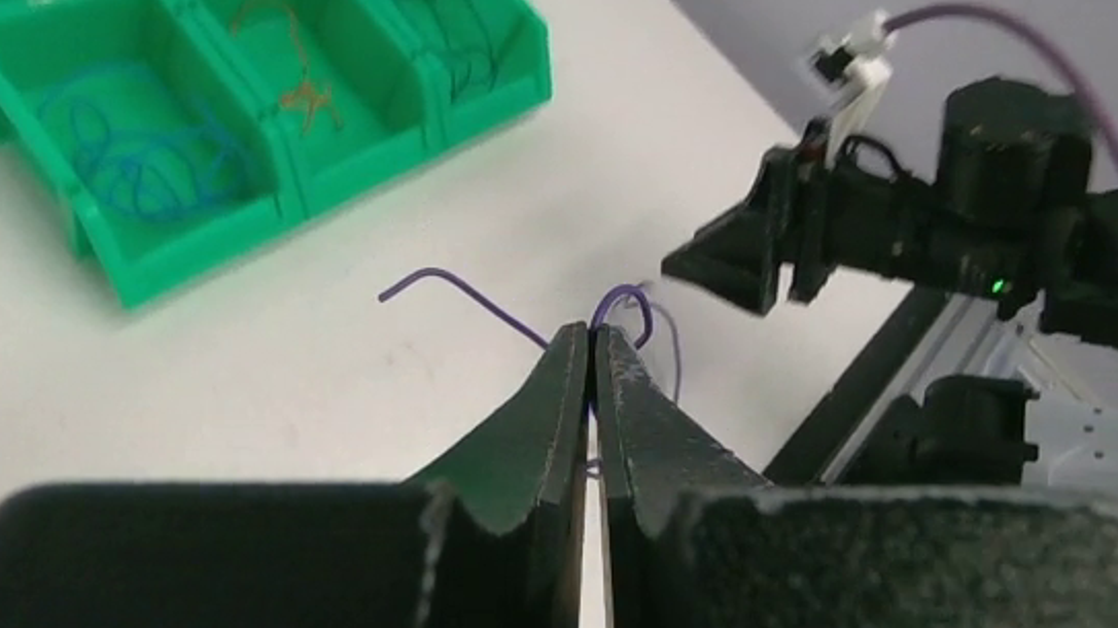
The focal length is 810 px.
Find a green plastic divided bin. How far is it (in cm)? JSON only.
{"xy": [153, 153], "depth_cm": 52.9}
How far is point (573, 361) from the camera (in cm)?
12.0
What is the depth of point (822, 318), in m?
0.73
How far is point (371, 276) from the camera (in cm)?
55.8
